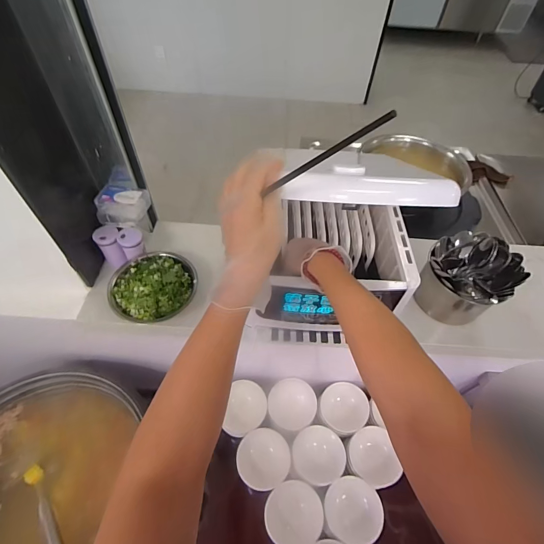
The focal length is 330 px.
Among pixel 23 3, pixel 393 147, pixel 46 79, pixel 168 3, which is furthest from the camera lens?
pixel 168 3

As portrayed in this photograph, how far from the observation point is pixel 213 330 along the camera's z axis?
13.63 inches

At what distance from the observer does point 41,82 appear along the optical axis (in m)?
0.497

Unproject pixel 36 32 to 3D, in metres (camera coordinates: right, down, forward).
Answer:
(-0.324, -0.331, 0.455)

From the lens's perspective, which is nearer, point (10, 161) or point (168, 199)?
point (10, 161)

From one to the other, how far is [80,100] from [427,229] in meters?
0.988

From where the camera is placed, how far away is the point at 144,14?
7.199ft

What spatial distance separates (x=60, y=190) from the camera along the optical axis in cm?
61.4

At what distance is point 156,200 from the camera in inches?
94.92

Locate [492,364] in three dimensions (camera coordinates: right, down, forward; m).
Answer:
(0.502, 0.211, 0.752)

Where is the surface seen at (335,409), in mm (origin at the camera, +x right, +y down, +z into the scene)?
(159, 342, 822)

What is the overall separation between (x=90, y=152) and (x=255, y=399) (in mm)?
656

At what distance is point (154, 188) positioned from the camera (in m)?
2.383

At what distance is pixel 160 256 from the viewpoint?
0.664m

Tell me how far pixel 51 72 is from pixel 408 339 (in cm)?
61.4

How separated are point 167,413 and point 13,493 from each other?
1.944 ft

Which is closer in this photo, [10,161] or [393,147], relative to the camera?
[10,161]

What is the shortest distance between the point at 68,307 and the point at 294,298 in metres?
0.464

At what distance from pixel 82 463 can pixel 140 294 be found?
39.7 cm

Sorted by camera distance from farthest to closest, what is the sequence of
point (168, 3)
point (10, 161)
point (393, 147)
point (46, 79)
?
1. point (168, 3)
2. point (393, 147)
3. point (10, 161)
4. point (46, 79)

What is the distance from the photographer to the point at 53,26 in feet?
1.478

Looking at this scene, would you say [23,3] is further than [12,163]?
No

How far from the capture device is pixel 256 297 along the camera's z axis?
366 mm
